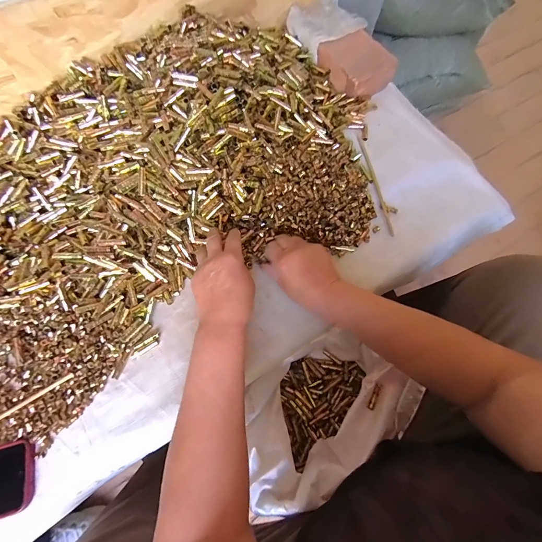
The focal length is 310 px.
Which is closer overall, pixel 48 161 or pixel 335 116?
pixel 48 161

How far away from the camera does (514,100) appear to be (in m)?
1.231

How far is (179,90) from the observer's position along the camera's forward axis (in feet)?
1.566

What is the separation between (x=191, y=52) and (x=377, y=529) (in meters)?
0.631

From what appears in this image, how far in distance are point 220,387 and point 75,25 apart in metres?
0.557

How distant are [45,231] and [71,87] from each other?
0.770 feet

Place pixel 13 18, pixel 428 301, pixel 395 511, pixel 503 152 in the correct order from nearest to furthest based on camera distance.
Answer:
pixel 395 511, pixel 13 18, pixel 428 301, pixel 503 152

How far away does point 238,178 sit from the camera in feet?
1.562

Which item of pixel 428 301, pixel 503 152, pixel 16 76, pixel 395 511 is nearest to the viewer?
pixel 395 511

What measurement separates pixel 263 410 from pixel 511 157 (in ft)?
5.180

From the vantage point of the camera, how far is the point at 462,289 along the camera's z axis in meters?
0.517

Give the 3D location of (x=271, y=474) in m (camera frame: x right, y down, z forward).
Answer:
(0.000, 0.275, 0.420)

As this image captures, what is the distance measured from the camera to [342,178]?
0.509 meters

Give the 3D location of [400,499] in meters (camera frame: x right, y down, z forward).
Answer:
(0.116, 0.204, 0.276)

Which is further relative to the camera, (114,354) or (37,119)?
(37,119)

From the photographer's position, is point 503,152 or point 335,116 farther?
point 503,152

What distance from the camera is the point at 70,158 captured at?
49.6 cm

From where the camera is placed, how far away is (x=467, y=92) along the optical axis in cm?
113.4

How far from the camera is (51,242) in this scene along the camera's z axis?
462mm

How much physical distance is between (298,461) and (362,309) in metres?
0.312

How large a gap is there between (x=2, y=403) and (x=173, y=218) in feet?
1.102

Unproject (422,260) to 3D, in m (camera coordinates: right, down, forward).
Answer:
(0.260, -0.018, 0.534)

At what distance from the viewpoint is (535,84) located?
3.848 ft
